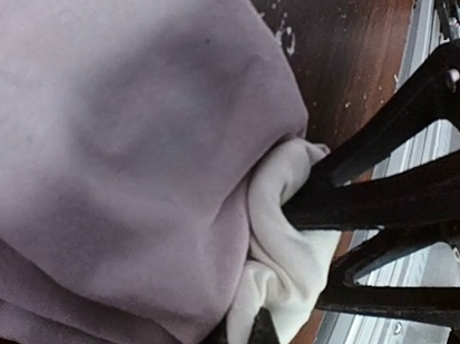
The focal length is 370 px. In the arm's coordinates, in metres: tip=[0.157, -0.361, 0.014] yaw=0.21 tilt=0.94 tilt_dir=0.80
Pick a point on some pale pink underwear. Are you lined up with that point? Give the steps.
Pale pink underwear: pixel (59, 78)
Where the gripper would land if it went straight down: (239, 324)
Gap right in the image ≈ -0.048 m
Gap up in the image ≈ 0.060 m
Image right, in the arm's axes = (cos(yaw), sin(yaw)) = (cos(0.21), sin(0.21)) = (0.978, 0.208)
Image up, in the arm's axes = (-sin(yaw), cos(yaw)) = (-0.208, 0.978)
Move = gap right × image right + gap up × image up = -0.048 × (0.978, 0.208) + 0.060 × (-0.208, 0.978) = (-0.059, 0.049) m
Goal = tip + move = (0.157, -0.361) + (-0.059, 0.049) = (0.098, -0.312) m
Length of the move = √((-0.059)² + 0.049²) = 0.077 m
Lined up (within 0.02 m)? 0.077 ≥ 0.02, so no
